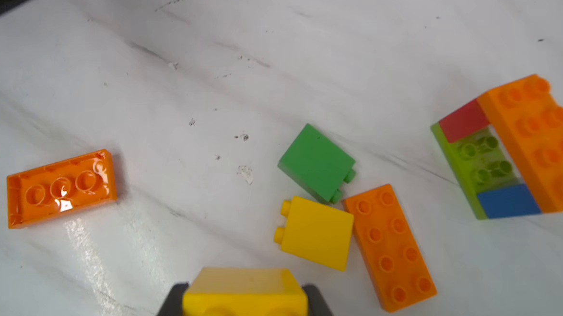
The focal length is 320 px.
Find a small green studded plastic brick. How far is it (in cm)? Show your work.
Position in the image: (316, 163)
Edges: (291, 144), (341, 184)
Size in pixels = √((341 - 291)² + (184 - 144)²) = 64 px
True size ≈ 3.9 cm
Depth = focal length × true size / size in pixels = 320 × 3.9 / 64 = 19.5 cm
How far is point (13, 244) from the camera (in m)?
0.21
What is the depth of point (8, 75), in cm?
24.6
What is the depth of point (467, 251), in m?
0.21
